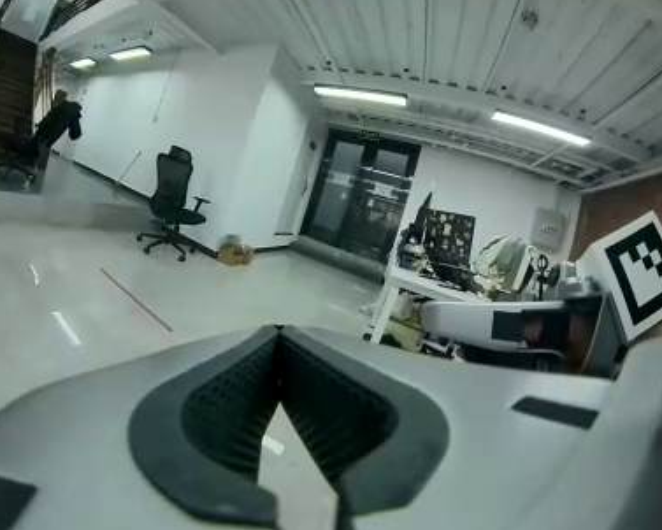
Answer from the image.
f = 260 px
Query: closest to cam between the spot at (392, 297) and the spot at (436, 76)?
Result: the spot at (392, 297)
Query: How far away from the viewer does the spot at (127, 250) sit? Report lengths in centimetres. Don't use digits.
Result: two hundred ten centimetres
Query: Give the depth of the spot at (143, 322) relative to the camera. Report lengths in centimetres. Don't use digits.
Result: one hundred thirty-five centimetres
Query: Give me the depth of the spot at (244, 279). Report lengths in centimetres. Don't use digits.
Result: two hundred seventy-one centimetres
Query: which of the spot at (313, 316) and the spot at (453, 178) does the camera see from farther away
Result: the spot at (453, 178)
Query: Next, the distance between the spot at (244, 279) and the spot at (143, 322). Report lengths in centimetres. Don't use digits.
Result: one hundred thirty-nine centimetres
